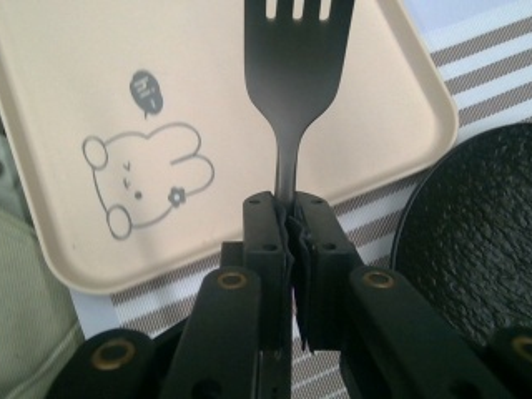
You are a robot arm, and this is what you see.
If this image were split down the middle into two tiles, which tile would lack the rabbit drawing, left or right?
1) left 2) right
Answer: 2
Would the beige tray seen at [65, 50] have to move leftward in the picture to reach its centre?
1) no 2) yes
Answer: 1
